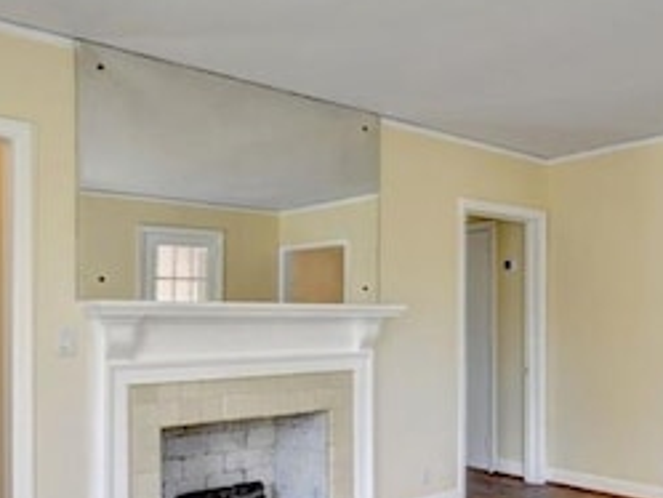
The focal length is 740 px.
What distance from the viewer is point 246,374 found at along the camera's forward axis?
403 centimetres

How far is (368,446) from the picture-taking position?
4.39m

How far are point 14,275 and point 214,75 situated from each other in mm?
1344

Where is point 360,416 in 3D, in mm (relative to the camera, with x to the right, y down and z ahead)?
(194, 1002, 4392)

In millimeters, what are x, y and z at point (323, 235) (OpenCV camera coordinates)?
(-11, -61, 4341)

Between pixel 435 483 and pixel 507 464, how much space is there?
127cm

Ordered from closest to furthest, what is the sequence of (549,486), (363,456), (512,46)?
1. (512,46)
2. (363,456)
3. (549,486)

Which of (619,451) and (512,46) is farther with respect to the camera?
(619,451)

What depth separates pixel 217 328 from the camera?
3.93 m

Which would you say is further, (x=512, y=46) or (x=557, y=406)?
(x=557, y=406)

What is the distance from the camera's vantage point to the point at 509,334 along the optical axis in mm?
5821

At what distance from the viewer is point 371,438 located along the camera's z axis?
14.4 ft

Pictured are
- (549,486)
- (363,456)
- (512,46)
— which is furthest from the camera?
(549,486)

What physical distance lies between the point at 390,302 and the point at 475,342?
5.94 ft

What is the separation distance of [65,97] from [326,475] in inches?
91.8

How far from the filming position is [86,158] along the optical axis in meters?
3.68

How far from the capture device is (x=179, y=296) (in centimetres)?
385

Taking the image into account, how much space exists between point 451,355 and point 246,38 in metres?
2.38

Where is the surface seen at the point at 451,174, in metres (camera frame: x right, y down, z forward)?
(0.82, -0.48, 4.94)

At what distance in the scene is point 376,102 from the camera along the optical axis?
436 cm

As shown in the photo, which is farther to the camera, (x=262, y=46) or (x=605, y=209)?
(x=605, y=209)

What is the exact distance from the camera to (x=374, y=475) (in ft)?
14.5

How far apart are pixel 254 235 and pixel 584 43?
6.37ft
